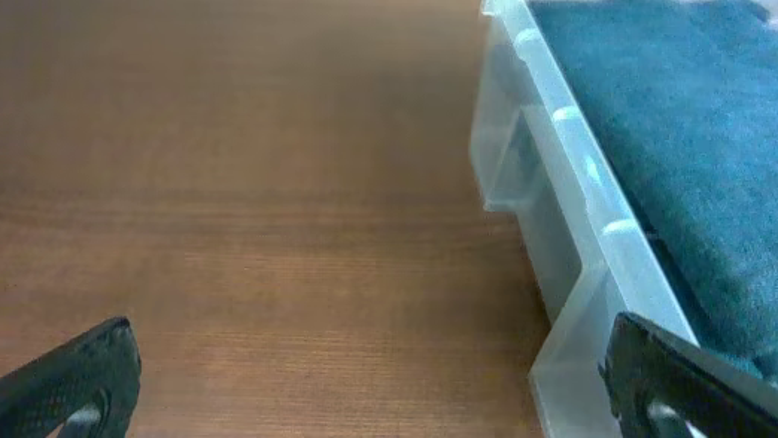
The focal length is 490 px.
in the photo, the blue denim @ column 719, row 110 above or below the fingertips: Above
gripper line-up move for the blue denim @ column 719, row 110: Right: 5.9 inches; up: 0.2 inches
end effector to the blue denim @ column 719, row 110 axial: 5.1 inches
